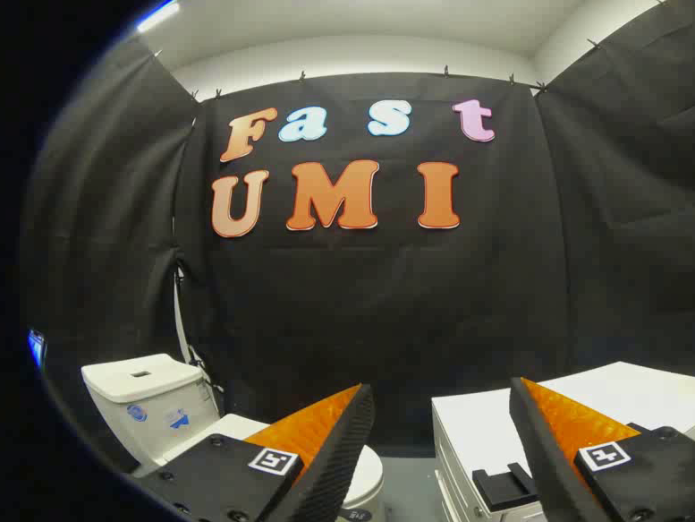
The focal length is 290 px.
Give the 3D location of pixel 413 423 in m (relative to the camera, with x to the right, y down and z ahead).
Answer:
(0.240, 0.838, 1.115)

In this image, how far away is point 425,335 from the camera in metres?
1.118

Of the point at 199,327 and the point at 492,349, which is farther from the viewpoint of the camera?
the point at 199,327

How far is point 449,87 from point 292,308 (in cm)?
145.4

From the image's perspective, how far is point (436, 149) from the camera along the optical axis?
118.0 centimetres

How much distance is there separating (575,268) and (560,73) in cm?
122.0

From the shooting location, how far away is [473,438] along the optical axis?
32.8 cm

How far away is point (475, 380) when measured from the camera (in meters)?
1.059

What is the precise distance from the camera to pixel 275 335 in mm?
1267

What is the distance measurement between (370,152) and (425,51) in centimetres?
98.2

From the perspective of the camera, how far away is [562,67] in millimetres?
964

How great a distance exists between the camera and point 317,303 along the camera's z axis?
1.213 m

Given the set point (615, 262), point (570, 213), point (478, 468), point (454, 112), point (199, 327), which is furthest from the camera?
point (199, 327)

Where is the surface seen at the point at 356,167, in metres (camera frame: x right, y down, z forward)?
(0.018, -0.460, 1.226)

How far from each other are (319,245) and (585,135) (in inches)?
51.42

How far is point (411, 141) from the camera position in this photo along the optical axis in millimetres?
1203

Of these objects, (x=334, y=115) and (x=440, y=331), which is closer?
(x=440, y=331)
